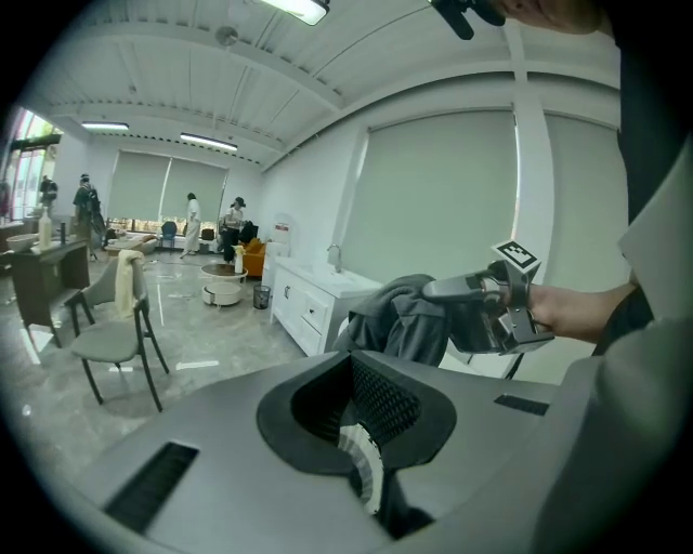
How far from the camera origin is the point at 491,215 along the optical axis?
924mm

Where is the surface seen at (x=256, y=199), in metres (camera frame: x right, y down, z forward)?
(-2.687, -2.142, 4.265)

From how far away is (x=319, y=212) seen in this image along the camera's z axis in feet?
6.749

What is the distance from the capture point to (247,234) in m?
3.876

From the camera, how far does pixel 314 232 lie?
6.918 feet

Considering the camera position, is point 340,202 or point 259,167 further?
point 259,167

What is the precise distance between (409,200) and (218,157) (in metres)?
5.137

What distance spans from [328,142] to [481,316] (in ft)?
9.085

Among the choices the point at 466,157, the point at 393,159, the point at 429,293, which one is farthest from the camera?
the point at 393,159

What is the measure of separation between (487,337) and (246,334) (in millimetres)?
1864

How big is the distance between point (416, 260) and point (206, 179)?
5.414m

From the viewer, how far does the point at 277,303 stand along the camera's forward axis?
5.465 ft

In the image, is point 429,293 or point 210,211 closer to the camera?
point 429,293

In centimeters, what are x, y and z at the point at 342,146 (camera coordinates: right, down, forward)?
(-5.4, -162.6, 182.1)

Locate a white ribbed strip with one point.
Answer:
(362, 460)

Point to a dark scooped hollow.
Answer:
[374, 399]

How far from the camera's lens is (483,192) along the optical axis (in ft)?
3.121

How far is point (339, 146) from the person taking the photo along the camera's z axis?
73.70 inches

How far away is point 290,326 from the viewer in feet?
4.789
